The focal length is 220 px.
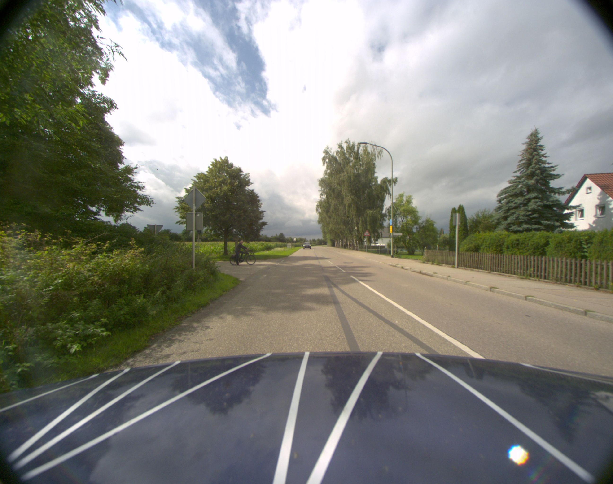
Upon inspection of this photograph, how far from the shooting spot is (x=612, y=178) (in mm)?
20879

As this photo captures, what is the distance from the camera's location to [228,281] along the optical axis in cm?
927

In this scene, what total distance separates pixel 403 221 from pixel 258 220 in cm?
2123

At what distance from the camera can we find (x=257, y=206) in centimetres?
2363

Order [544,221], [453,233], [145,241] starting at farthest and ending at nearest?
[453,233], [544,221], [145,241]

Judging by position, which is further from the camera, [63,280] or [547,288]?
[547,288]

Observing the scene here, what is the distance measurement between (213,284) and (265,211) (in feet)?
58.1

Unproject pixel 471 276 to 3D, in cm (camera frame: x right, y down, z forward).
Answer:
(718, 139, 942)

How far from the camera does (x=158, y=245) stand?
988cm

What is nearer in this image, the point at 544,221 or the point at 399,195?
the point at 544,221

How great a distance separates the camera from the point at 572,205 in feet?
77.3

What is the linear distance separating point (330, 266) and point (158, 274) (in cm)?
1140

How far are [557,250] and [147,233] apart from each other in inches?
730

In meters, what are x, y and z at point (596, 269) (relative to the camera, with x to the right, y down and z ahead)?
(8.16, 0.69, 6.09)

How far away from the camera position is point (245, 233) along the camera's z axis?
23.3 metres

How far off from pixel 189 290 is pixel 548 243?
1359cm

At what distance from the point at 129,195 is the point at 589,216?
3825cm

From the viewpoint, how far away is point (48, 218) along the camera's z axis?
6008 mm

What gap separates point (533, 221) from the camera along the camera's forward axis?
65.4 feet

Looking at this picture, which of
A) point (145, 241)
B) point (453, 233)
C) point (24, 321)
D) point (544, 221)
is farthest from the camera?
point (453, 233)

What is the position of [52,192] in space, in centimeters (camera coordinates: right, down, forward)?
(-804, -165, 678)

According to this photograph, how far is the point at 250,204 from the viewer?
22.6 meters

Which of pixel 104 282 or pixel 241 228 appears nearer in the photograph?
pixel 104 282
